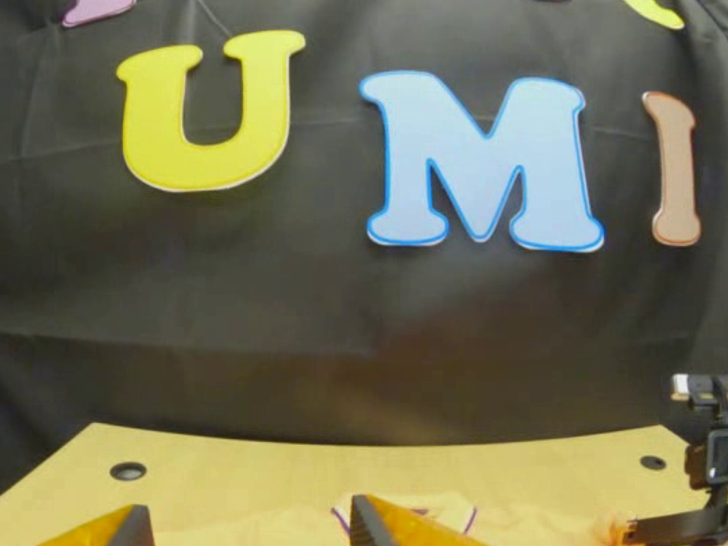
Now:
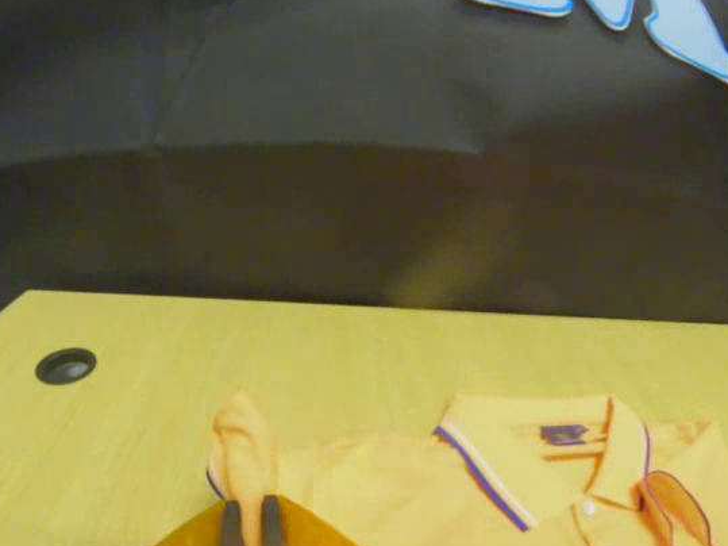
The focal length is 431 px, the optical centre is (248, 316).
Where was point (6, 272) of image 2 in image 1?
[74, 406]
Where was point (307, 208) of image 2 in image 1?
[271, 385]
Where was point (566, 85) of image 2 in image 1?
[438, 294]
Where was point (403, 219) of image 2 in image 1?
[328, 391]
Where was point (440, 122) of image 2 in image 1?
[350, 332]
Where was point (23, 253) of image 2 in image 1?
[91, 397]
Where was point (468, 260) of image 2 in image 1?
[371, 413]
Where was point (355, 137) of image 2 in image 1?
[299, 344]
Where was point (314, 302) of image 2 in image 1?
[277, 439]
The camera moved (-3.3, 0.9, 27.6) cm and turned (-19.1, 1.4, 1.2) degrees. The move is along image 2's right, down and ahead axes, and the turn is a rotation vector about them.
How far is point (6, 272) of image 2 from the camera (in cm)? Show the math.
In image 1: (74, 406)
Lens distortion: too large to triangulate
Estimated depth ≈ 47.6 cm
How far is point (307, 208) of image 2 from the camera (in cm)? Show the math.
In image 1: (271, 385)
Lens distortion: too large to triangulate
Estimated depth ≈ 37.0 cm
